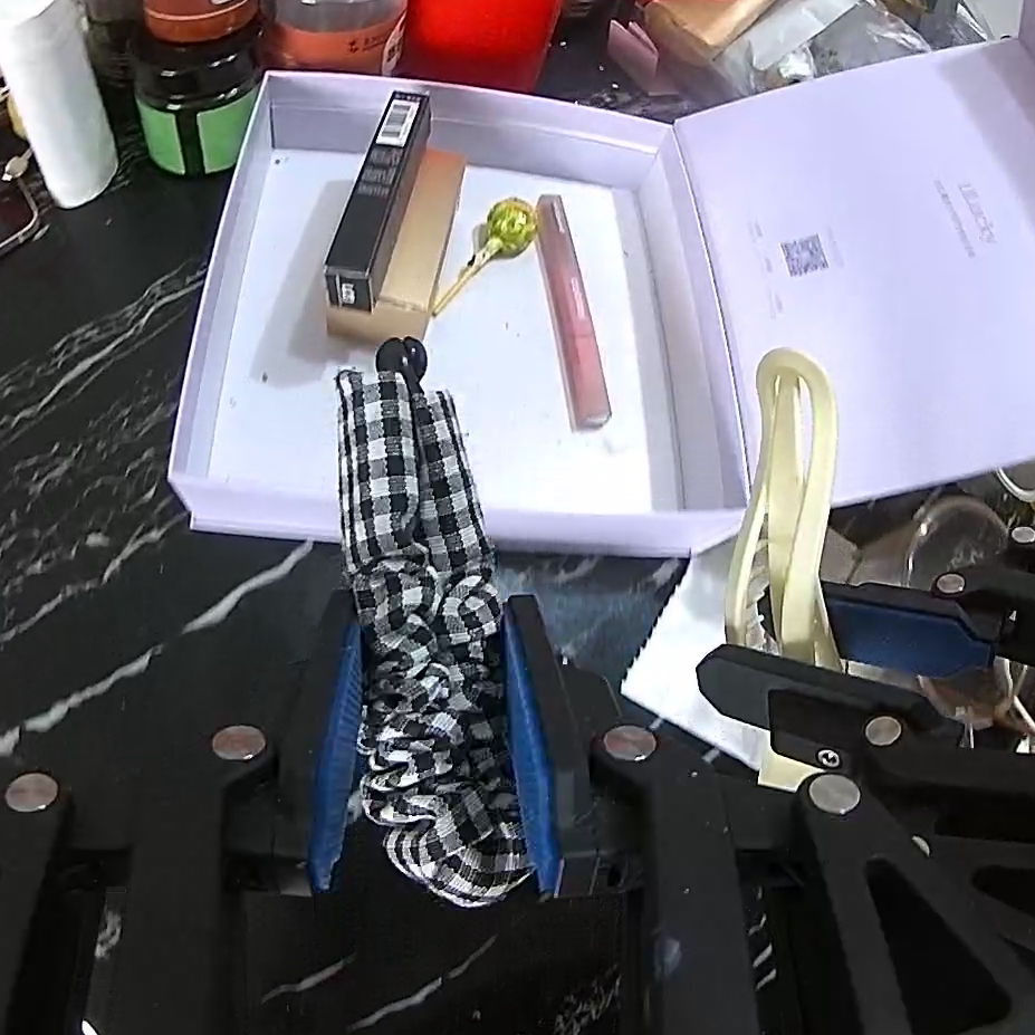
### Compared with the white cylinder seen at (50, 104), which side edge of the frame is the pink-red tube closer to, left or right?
right

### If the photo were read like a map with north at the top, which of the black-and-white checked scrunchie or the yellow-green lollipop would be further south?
the black-and-white checked scrunchie

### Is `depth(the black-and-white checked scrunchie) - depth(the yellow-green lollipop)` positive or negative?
negative

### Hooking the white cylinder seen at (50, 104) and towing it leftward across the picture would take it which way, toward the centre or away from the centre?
away from the centre

